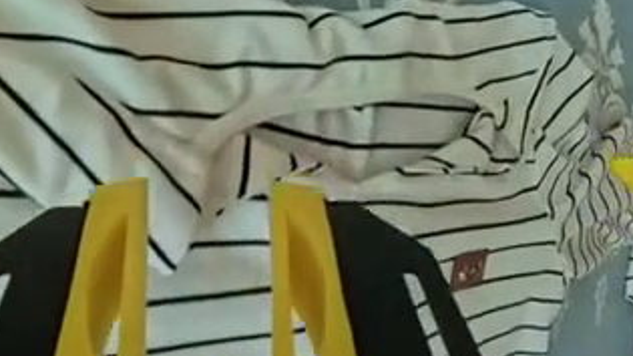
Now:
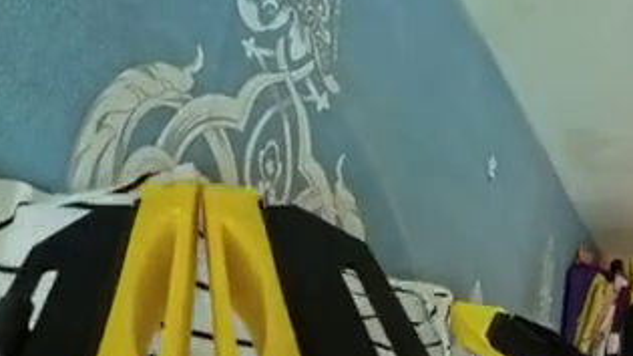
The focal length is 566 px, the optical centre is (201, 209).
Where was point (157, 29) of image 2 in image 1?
out of view
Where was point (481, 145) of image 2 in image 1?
out of view
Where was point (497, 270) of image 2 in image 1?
out of view
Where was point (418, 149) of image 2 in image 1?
out of view
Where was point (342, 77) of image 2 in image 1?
out of view
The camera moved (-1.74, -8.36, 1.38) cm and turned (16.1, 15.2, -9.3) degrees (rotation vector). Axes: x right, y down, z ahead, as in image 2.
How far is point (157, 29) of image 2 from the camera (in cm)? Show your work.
In image 1: out of view, so can't triangulate
Depth ~ 22.7 cm
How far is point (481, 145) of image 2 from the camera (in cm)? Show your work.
In image 1: out of view, so can't triangulate
Depth ~ 49.8 cm
